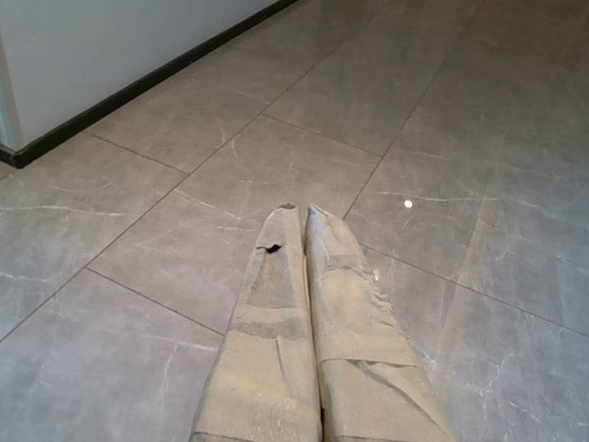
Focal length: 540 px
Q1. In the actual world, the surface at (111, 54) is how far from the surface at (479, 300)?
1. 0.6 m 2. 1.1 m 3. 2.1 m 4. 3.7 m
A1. 2

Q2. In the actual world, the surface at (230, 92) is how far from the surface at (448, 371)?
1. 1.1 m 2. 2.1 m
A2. 1

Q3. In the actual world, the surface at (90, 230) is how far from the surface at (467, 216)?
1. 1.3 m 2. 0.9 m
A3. 2

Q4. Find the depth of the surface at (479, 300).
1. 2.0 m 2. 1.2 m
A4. 2

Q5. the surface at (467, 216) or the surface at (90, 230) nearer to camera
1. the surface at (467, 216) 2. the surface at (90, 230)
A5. 2

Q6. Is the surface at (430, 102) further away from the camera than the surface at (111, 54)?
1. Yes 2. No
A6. 1

